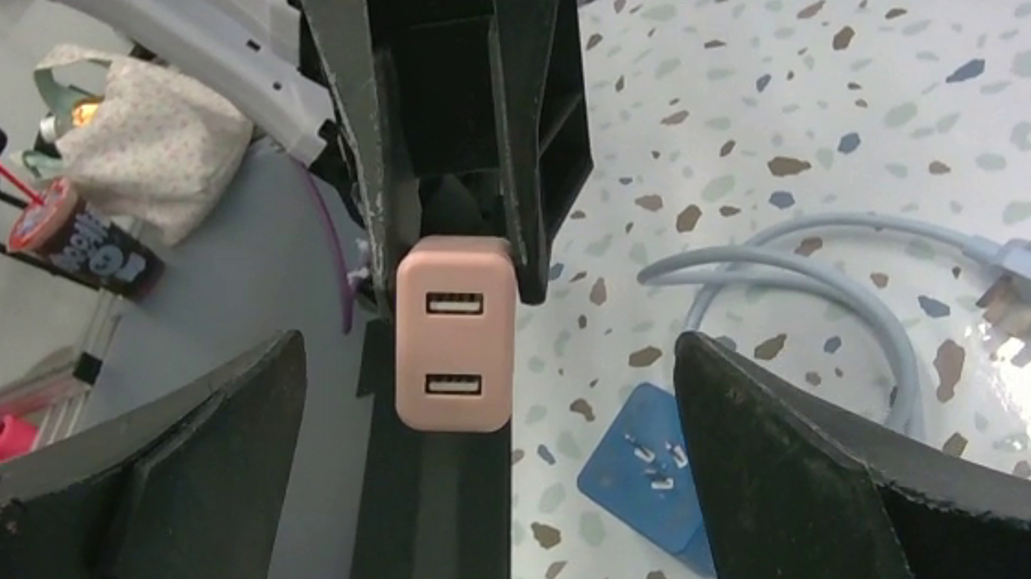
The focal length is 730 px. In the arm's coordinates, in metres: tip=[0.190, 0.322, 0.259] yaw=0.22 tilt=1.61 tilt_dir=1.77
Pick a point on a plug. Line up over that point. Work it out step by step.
Plug: pixel (454, 281)
Where the gripper would land: (504, 361)
Offset right in the picture ≈ -0.004 m
Offset up in the picture ≈ 0.013 m
Picture right, in the arm's axes = (cos(yaw), sin(yaw)) = (cos(0.22), sin(0.22)) = (0.976, 0.218)
Picture up, in the arm's axes = (-sin(yaw), cos(yaw)) = (-0.218, 0.976)
Move = offset right × picture right + offset up × picture up = -0.004 × (0.976, 0.218) + 0.013 × (-0.218, 0.976) = (-0.007, 0.012) m
Target = tip + move = (0.190, 0.322) + (-0.007, 0.012) = (0.183, 0.334) m
Distance to move = √((-0.007)² + 0.012²) = 0.014 m
Lined up before moving (within 0.02 m)? 0.014 < 0.02, so yes
